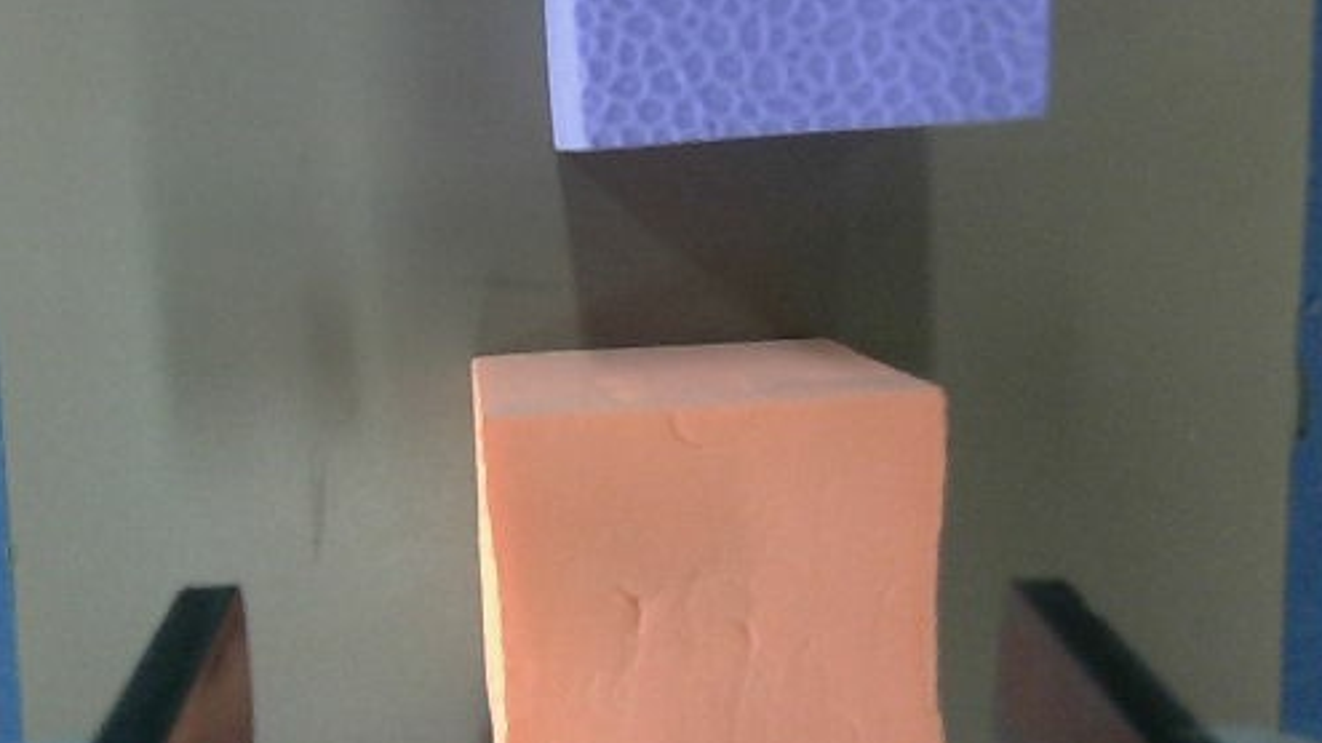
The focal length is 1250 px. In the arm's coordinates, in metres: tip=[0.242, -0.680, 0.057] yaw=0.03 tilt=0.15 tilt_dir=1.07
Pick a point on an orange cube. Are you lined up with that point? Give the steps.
Orange cube: at (714, 594)
Spot straight below the gripper: (621, 611)
Error right in the picture ≈ 0.009 m
Error up in the picture ≈ 0.005 m
Picture right, in the arm's axes = (cos(yaw), sin(yaw)) = (cos(0.03), sin(0.03)) = (1.000, 0.030)
Picture up, in the arm's axes = (-sin(yaw), cos(yaw)) = (-0.030, 1.000)
Move = error right * picture right + error up * picture up = 0.009 * (1.000, 0.030) + 0.005 * (-0.030, 1.000) = (0.009, 0.005) m
Target = tip + move = (0.242, -0.680) + (0.009, 0.005) = (0.251, -0.675) m
Distance to move = sqrt(0.009^2 + 0.005^2) = 0.010 m
Lined up (within 0.02 m)? 0.010 < 0.02, so yes
